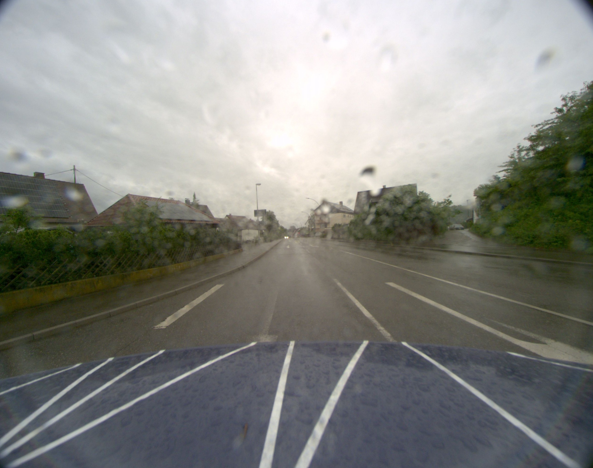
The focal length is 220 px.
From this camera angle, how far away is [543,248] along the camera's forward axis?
11366 millimetres

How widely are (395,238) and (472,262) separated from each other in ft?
40.2

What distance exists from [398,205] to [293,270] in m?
16.0

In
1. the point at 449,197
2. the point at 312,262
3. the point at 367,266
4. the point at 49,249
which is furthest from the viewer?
the point at 449,197

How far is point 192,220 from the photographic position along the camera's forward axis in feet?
59.7

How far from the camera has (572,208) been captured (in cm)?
1143

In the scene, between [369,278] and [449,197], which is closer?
[369,278]

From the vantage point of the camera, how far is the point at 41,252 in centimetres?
518

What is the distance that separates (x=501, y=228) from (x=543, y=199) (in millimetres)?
3141

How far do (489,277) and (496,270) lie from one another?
1.54m

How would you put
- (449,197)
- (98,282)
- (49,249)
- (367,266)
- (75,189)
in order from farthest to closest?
(449,197) → (75,189) → (367,266) → (98,282) → (49,249)

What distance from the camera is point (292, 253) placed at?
1676 centimetres

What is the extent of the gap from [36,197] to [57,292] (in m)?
25.3

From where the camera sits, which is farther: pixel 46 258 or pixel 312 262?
pixel 312 262

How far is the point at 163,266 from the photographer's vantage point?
7.91m

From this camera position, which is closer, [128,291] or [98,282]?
[98,282]

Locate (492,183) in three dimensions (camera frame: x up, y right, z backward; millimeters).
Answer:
(5494, 21475, -24094)

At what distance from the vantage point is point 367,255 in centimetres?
1396

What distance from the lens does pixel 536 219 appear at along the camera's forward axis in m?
13.6

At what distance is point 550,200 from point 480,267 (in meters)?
11.2

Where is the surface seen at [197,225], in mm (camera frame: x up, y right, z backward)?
(702, -8379, -18323)

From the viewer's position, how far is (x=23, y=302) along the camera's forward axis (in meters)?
4.68

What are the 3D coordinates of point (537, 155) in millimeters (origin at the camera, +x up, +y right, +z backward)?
(4505, 13866, -12678)
